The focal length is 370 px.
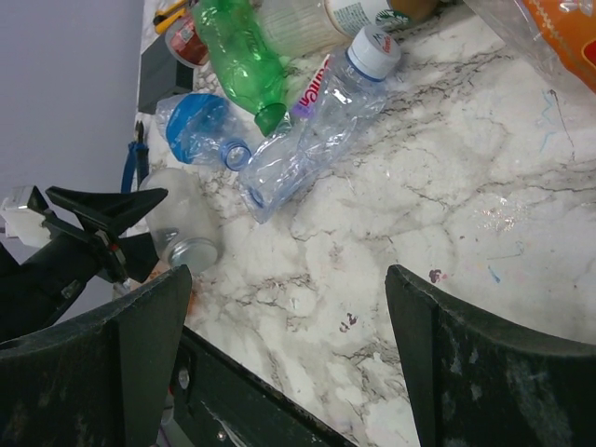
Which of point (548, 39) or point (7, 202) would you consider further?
point (7, 202)

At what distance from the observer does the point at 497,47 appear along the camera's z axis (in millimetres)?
208

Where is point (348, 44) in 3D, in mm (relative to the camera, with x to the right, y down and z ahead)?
(36, -137, 273)

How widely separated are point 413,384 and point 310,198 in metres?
0.222

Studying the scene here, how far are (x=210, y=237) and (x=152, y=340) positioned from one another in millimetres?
320

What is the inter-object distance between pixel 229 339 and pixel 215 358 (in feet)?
0.152

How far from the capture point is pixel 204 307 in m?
0.462

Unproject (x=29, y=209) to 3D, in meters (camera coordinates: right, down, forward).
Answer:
(-0.290, -0.018, 0.385)

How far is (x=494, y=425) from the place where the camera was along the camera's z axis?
0.228 feet

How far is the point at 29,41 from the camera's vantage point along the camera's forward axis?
632 mm

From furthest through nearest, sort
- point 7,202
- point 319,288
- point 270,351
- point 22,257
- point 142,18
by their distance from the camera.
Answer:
1. point 142,18
2. point 22,257
3. point 7,202
4. point 270,351
5. point 319,288

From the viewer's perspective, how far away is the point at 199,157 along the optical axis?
1.375ft

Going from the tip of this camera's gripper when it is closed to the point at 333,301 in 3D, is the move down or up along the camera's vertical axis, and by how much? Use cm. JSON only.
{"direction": "down", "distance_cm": 4.1}

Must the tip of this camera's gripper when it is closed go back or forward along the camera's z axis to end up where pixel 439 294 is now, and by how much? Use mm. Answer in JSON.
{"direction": "back", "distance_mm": 42}

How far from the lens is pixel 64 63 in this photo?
666 millimetres

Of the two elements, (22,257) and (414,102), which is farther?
(22,257)

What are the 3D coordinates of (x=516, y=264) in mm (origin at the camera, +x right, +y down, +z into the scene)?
(117, 21, 197)

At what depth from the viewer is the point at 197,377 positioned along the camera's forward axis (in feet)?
1.528

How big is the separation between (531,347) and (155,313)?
0.101m

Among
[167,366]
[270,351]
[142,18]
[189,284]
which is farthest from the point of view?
[142,18]

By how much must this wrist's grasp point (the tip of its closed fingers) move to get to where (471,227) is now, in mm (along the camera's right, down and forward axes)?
(107, -19, 67)

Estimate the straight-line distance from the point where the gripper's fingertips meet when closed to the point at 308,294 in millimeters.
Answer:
175

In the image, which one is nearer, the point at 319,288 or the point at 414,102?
the point at 414,102

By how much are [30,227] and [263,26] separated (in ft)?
1.091

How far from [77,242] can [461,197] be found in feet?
1.185

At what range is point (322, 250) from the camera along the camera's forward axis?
309mm

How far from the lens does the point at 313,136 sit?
282mm
